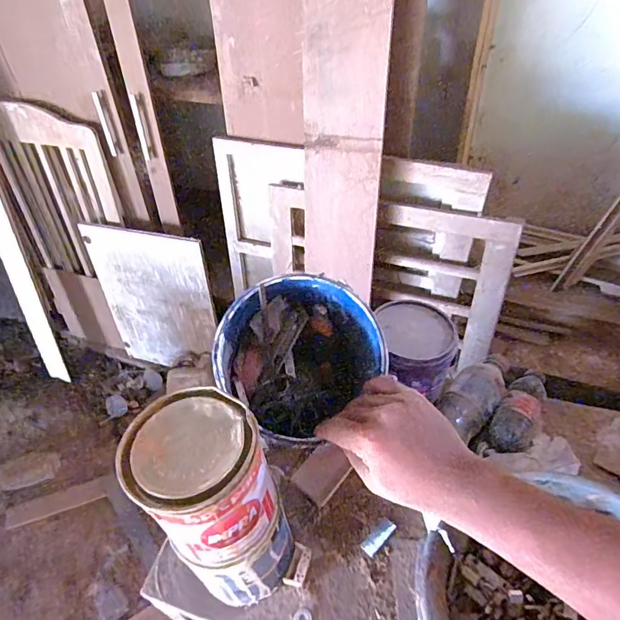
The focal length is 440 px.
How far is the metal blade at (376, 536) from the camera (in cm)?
51.5
